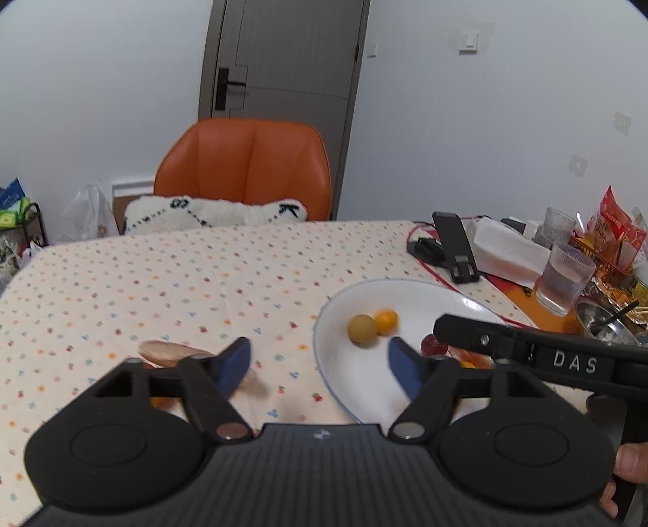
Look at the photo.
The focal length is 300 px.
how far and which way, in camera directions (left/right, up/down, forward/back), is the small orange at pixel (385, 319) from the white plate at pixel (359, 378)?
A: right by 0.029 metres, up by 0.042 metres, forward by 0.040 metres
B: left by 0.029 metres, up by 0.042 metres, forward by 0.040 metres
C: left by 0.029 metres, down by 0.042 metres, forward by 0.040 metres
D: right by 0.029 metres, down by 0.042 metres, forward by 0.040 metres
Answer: A
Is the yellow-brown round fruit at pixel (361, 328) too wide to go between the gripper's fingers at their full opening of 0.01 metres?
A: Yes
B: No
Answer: A
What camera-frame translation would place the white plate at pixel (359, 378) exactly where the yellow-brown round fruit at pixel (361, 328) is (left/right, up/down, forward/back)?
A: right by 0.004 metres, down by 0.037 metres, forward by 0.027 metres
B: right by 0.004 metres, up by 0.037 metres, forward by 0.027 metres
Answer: B
